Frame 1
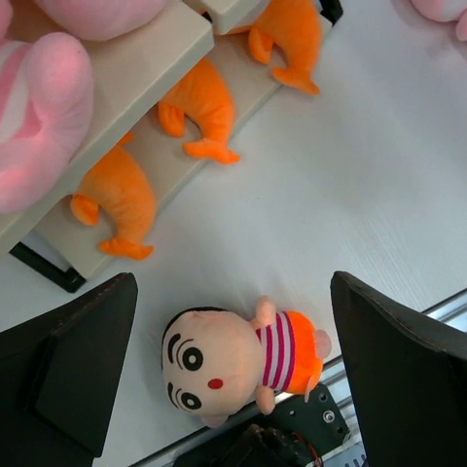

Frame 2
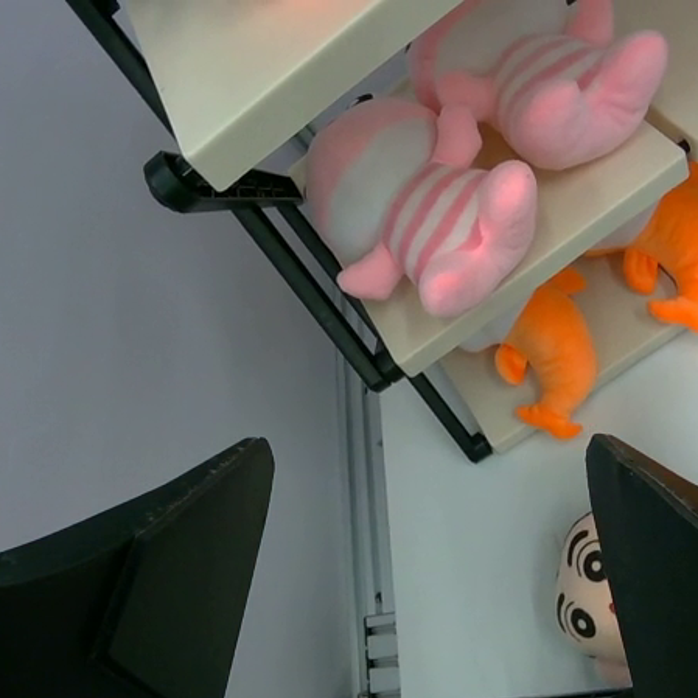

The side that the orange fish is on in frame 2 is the right.
